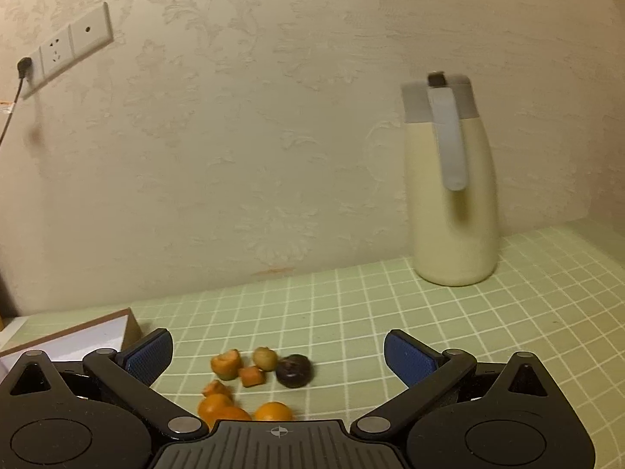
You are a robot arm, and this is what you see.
How far does the cream thermos jug lie from the point of view of this shot? 292 mm.
I want to know how far the dark fruit at pixel (295, 369) is from the camera. 310 mm.
how wide the dark fruit at pixel (295, 369) is? 37 mm.
Determine the distance from the dark fruit at pixel (295, 369) to the cream thermos jug at pixel (448, 169). 257 mm.
